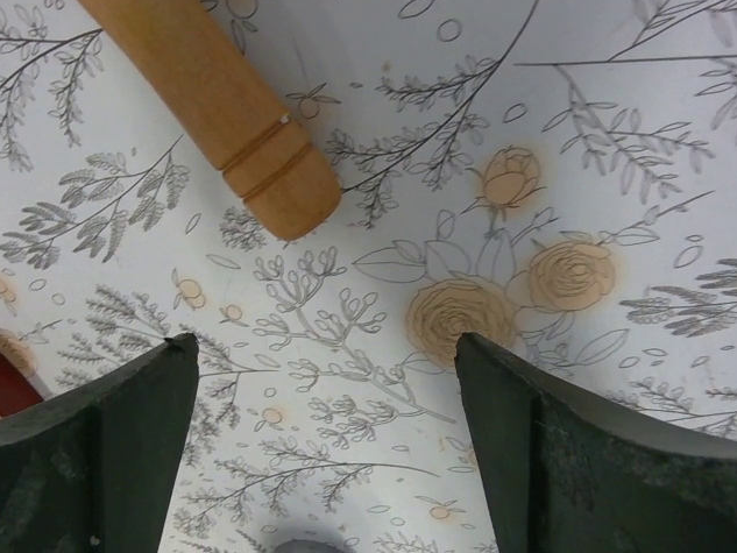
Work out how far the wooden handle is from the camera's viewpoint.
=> 14.0 cm
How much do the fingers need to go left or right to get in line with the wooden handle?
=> left: 2.9 cm
